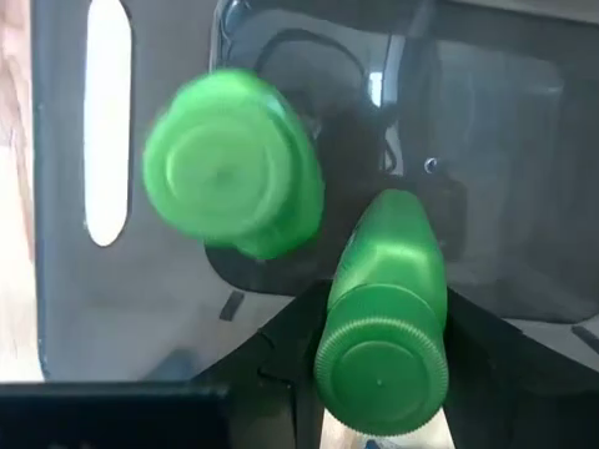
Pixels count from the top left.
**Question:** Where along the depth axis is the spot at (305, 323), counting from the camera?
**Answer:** 0.079 meters, roughly.

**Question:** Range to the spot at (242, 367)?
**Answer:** About 0.063 meters.

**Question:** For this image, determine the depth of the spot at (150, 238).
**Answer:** Roughly 0.166 meters from the viewpoint.

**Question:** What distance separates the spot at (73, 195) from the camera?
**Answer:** Around 0.164 meters.

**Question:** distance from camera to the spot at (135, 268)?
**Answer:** It's 0.168 meters away.

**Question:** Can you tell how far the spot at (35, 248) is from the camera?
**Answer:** About 0.169 meters.

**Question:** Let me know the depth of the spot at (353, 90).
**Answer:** Maybe 0.150 meters.

